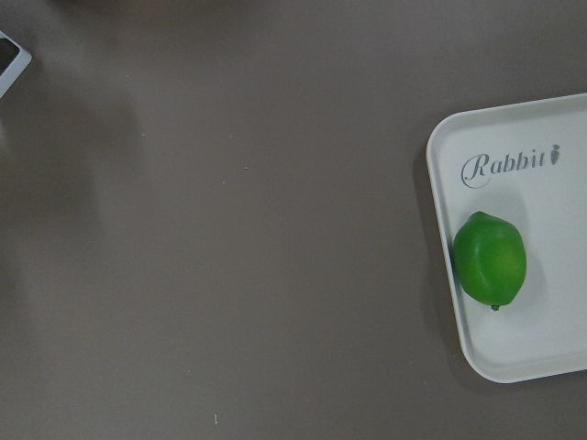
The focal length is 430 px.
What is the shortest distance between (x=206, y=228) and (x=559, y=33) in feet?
1.120

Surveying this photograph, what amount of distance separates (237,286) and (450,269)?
0.173 metres

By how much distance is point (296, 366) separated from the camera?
34.6 cm

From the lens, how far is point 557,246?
35.2 cm

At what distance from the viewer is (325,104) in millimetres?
356

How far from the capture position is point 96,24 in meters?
0.355

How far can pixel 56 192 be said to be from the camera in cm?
34.8

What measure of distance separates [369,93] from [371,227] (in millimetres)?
113

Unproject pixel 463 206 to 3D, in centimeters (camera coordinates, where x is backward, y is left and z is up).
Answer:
(-35.2, -14.0, 1.3)

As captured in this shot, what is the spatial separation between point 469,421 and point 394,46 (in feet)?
1.036

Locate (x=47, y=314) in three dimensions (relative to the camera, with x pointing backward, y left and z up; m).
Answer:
(-0.344, 0.199, -0.075)

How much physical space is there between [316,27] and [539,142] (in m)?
0.210

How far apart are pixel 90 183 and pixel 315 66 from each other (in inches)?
8.27

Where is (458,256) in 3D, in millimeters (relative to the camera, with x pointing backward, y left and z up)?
(-329, -127, -26)

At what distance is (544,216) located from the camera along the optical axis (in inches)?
13.90

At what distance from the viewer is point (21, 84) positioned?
13.84 inches

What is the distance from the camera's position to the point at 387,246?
1.154 ft

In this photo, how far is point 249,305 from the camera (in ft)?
1.140
